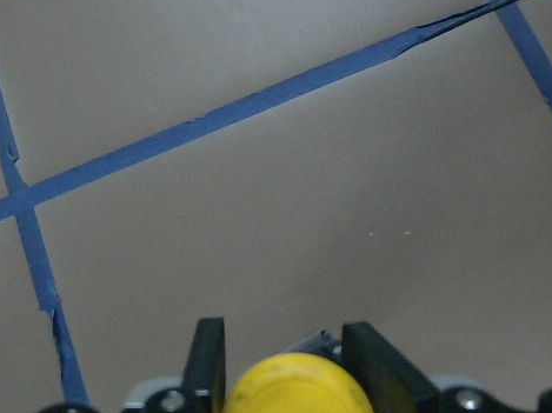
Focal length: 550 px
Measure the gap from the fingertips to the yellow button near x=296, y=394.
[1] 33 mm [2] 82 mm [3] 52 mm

1

